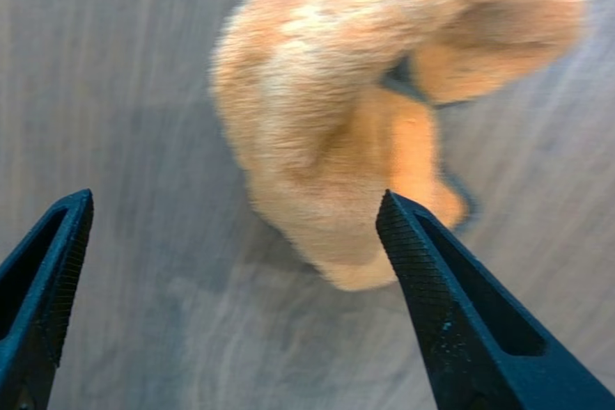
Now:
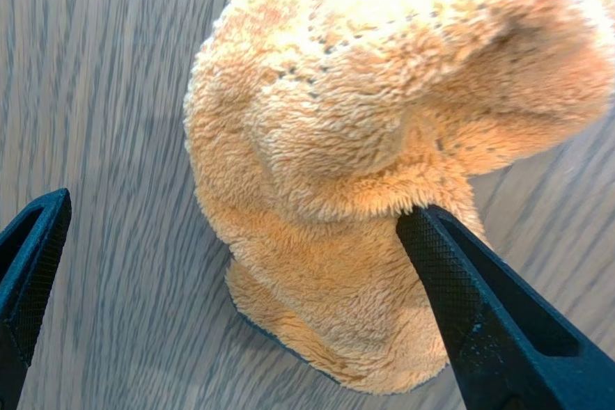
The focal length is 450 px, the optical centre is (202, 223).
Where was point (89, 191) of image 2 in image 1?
[149, 88]
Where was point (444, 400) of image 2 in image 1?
hidden
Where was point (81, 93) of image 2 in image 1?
out of view
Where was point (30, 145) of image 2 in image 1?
[100, 46]
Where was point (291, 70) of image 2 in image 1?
moved
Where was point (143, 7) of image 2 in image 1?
out of view
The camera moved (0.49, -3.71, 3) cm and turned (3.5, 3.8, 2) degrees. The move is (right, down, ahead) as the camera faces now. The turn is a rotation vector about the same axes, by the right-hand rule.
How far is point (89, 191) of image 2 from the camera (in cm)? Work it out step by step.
In image 1: (149, 88)
Lens distortion: small
Without the rotation = (149, 88) rotated by (-3.5, -3.8, -2) degrees = (115, 119)
Disparity in y = 119 - 191 = -72 px
Pixels from centre = 119 - 223 = -104 px
Depth = (focal length · move down - pixels from centre · move ahead) / disparity = (450 · (-3.71) - (-104) · 3) / (-72) = (-1669.5 - (-312)) / (-72) = -1357.5 / (-72) = 18.9 cm
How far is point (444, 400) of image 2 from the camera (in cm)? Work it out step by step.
In image 1: hidden, so can't triangulate
Estimated depth ≈ 18.6 cm
